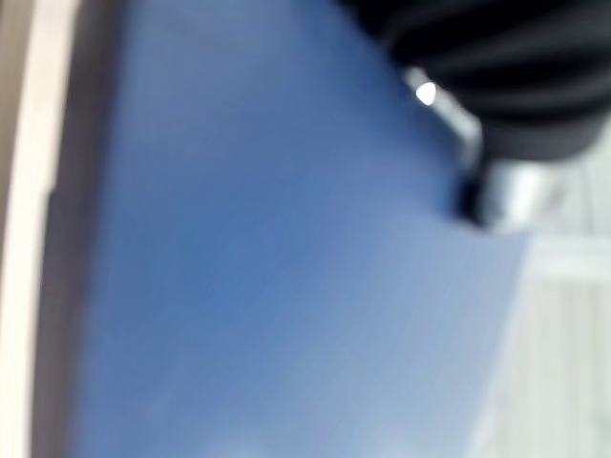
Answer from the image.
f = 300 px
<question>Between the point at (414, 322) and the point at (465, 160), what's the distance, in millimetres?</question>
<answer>Looks like 56 millimetres.</answer>
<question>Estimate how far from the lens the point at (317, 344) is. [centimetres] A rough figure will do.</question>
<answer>Looks like 7 centimetres.</answer>
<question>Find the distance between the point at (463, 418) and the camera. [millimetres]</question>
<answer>Roughly 122 millimetres.</answer>
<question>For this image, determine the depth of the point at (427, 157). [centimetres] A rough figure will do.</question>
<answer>9 centimetres from the camera.</answer>
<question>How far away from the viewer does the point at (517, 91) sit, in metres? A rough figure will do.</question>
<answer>0.06 metres.</answer>
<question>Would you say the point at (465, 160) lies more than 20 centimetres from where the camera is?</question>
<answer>no</answer>
